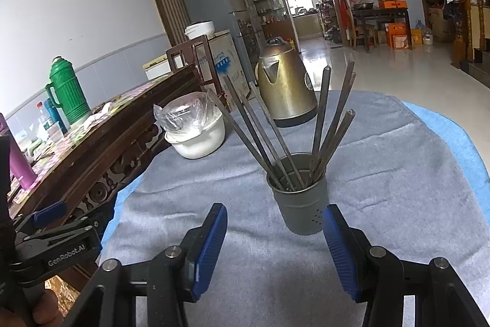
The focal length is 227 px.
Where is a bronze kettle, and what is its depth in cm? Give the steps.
Position in the image: (287, 89)
Opposite edges: (267, 43), (301, 123)
Apparent span = √((301 - 267)² + (123 - 43)²) = 87 px
True span ≈ 23.2 cm
Depth = focal length × true span / apparent span = 227 × 23.2 / 87 = 60.5 cm
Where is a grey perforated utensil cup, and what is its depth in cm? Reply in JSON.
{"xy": [300, 196], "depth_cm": 27.0}
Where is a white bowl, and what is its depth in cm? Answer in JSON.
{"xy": [199, 139], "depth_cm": 55.5}
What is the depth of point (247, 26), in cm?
297.0
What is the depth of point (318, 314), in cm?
21.4
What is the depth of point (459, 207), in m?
0.249
